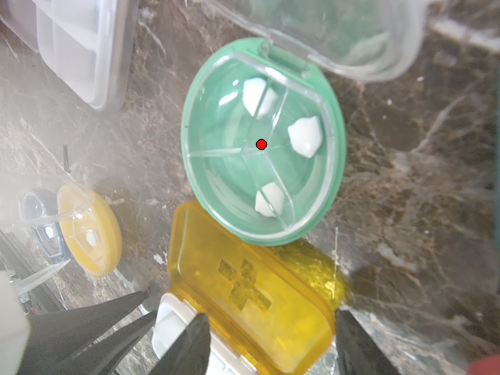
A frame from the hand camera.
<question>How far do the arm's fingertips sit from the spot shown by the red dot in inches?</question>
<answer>2.9</answer>
